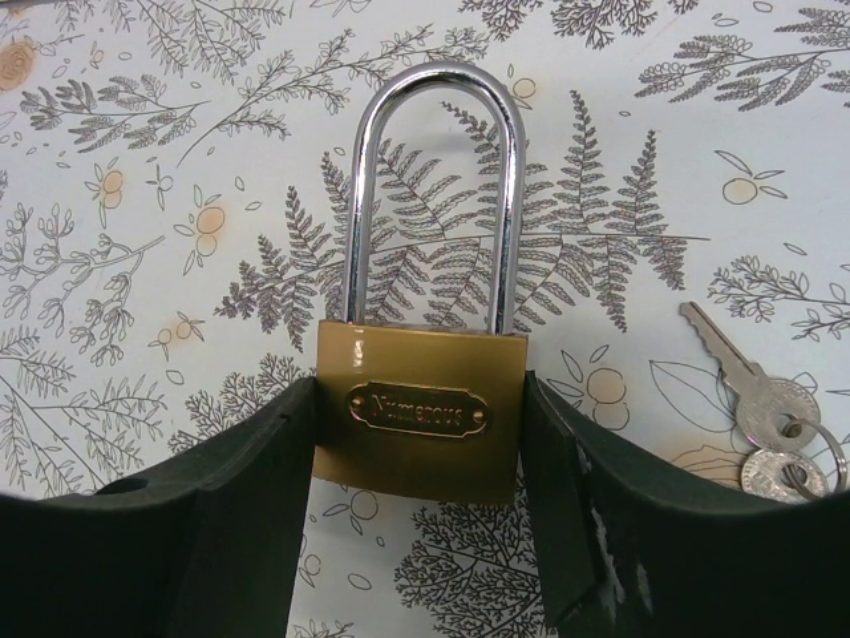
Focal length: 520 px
> Is the tool tip closer to the large brass padlock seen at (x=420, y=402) or the shackle?
A: the shackle
B: the large brass padlock
B: the large brass padlock
> Horizontally speaking, is the little silver key seen at (x=763, y=481) right of the tool tip?
A: Yes
B: No
A: Yes
